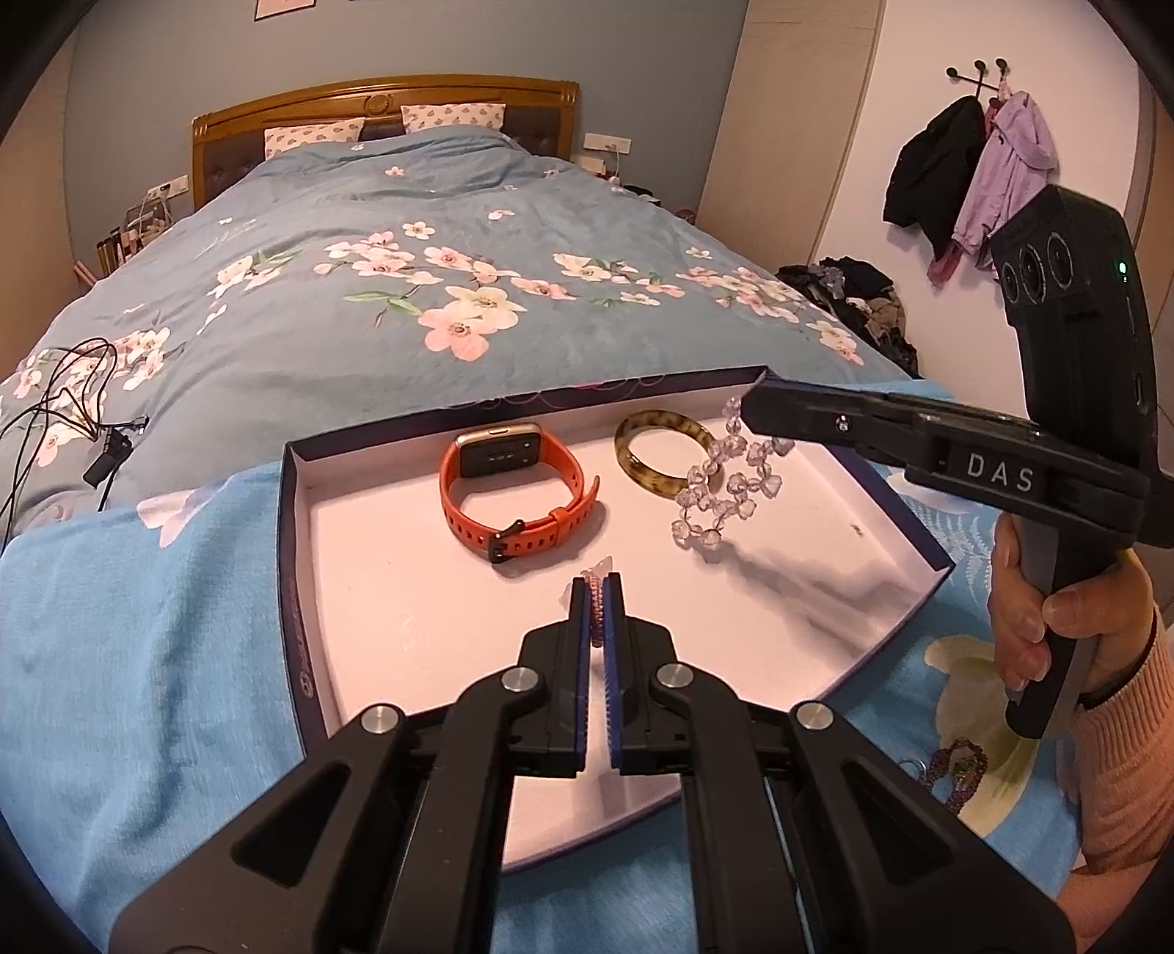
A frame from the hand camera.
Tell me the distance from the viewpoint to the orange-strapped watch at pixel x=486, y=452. 20.7 cm.
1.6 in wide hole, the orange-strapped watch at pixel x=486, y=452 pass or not No.
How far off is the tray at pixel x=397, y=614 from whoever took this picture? 16.0 cm.
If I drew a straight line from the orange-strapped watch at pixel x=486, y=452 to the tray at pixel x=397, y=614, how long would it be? 8.5 cm.
